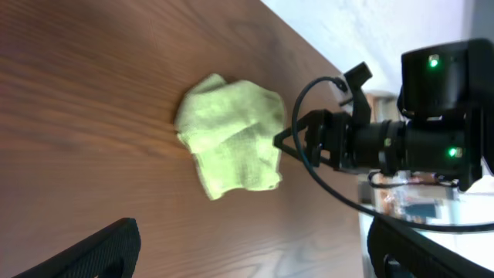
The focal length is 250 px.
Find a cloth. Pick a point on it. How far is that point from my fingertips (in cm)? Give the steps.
Where the fingertips would meet: at (246, 228), depth ≈ 9.5 cm
Cloth: at (230, 115), depth ≈ 34.6 cm
Ahead = object depth - fingertip depth = 34.6 - 9.5 = 25.1 cm
Right of the fingertips ≈ -2.5 cm
Down from the fingertips ≈ -6.7 cm
Distance = √(ahead² + right² + down²) = √(25.1² + (-2.5)² + (-6.7)²) = 26.1 cm
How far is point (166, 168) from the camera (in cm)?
31.8
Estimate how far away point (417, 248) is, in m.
0.066
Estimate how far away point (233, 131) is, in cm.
34.5
